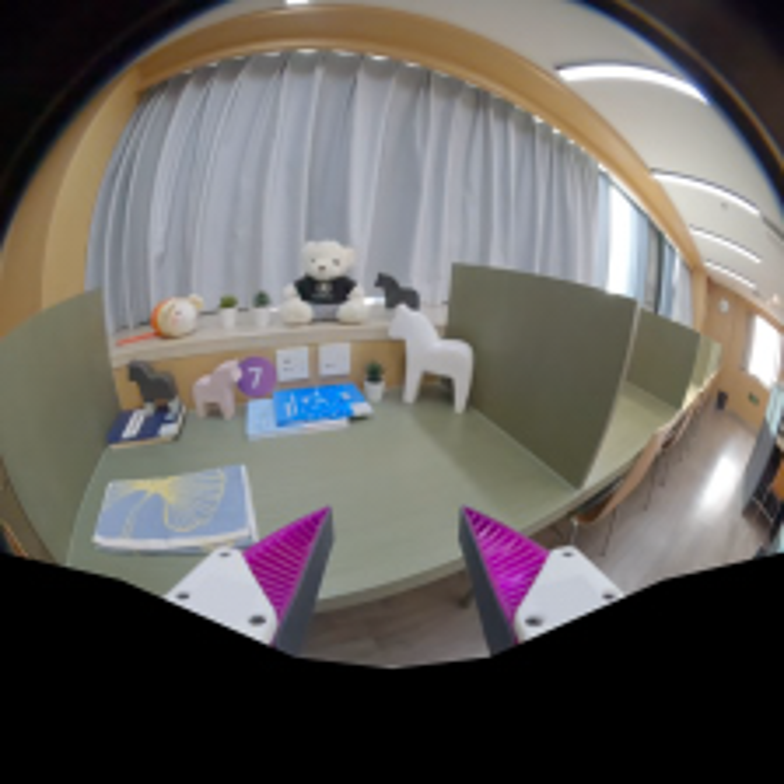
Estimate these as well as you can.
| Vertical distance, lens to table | 39.7 cm |
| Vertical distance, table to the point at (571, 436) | 10.1 cm |
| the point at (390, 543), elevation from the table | 0.0 cm |
